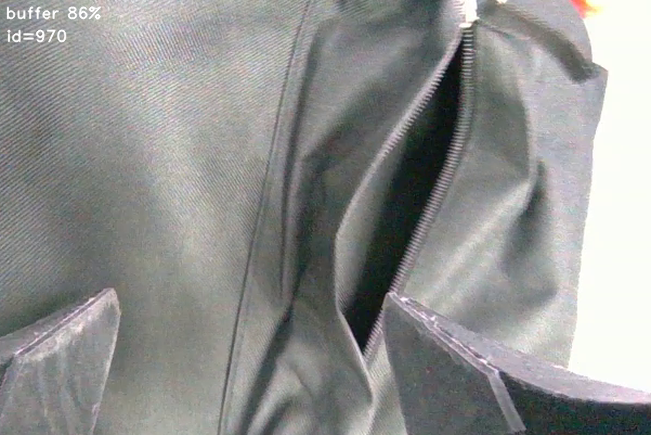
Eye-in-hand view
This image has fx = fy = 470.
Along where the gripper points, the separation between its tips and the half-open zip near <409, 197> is 0.062 metres.
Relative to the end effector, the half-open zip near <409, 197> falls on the right.
